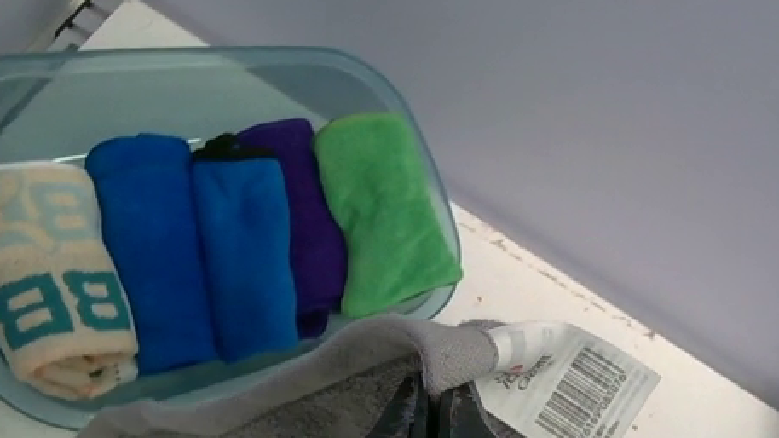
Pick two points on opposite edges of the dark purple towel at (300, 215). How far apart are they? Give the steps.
Real span ≈ 15.8 cm
Endpoints: (271, 122), (332, 312)
Apparent span = √((332 − 271)² + (312 − 122)²) = 200 px
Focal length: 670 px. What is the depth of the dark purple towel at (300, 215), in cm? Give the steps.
Distance = focal length × real span ÷ apparent span = 670 × 15.8 ÷ 200 = 52.9 cm
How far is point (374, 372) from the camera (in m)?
0.142
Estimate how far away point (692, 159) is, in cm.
60.5
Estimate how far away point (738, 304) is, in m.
0.769
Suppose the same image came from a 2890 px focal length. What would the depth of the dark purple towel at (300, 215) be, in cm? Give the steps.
Distance = focal length × real span ÷ apparent span = 2890 × 15.8 ÷ 200 = 228.3 cm
